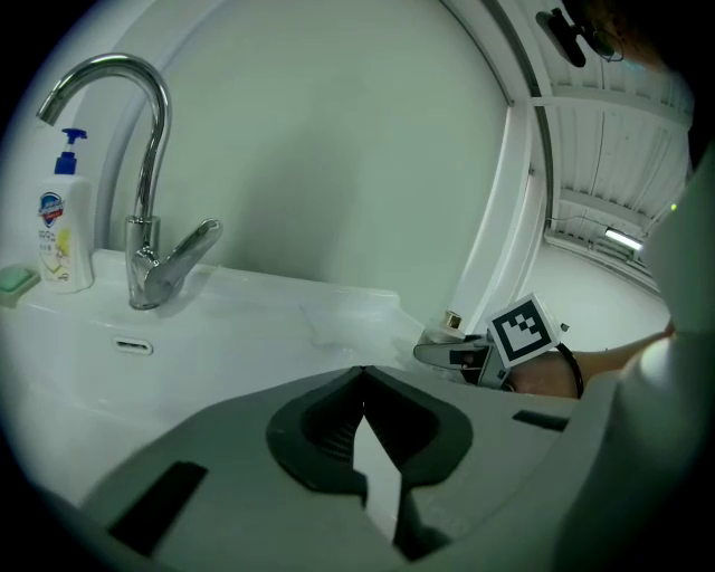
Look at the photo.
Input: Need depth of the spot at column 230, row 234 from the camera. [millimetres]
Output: About 313 mm from the camera.
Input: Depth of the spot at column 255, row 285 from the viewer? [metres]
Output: 0.253 m from the camera.
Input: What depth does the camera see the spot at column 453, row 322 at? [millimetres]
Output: Its depth is about 246 mm.
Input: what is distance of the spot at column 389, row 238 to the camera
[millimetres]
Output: That's 570 mm.
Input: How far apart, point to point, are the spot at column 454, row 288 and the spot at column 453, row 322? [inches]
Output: roughly 39.4 in
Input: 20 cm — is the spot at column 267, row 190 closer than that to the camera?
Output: No
